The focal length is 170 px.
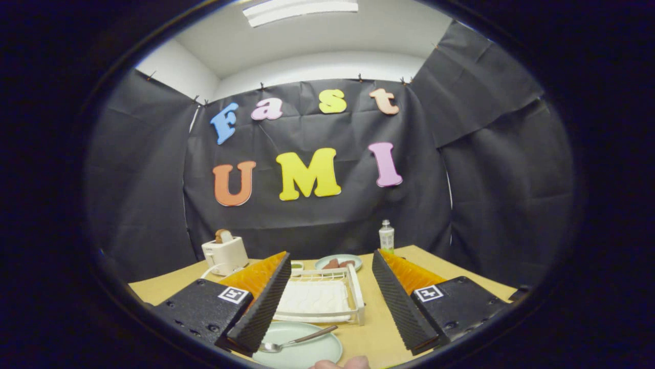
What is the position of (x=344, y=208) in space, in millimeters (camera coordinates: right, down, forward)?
(64, 127, 889)

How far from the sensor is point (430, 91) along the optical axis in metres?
0.798

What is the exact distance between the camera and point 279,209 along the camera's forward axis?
2.886ft

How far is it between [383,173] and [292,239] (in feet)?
2.183

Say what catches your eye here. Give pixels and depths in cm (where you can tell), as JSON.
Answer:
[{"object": "spoon", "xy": [297, 340]}, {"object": "toaster", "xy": [224, 253], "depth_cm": 49.7}, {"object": "small bottle", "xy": [386, 237], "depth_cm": 57.7}, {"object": "white dish rack", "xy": [353, 292]}]

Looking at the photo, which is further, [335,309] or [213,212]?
[213,212]

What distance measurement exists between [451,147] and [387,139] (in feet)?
1.434

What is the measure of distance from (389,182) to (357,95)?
2.490 ft

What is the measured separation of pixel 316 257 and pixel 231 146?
0.944 metres

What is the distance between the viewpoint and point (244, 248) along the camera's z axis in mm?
655

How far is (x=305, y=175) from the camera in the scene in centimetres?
91.5

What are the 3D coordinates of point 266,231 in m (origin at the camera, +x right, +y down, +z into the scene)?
(-0.370, 0.279, 0.855)

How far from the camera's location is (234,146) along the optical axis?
2.965 ft

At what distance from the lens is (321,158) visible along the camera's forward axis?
3.068ft

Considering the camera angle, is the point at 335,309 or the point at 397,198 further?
the point at 397,198

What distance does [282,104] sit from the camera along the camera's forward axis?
3.137 feet

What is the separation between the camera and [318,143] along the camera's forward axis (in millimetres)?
941
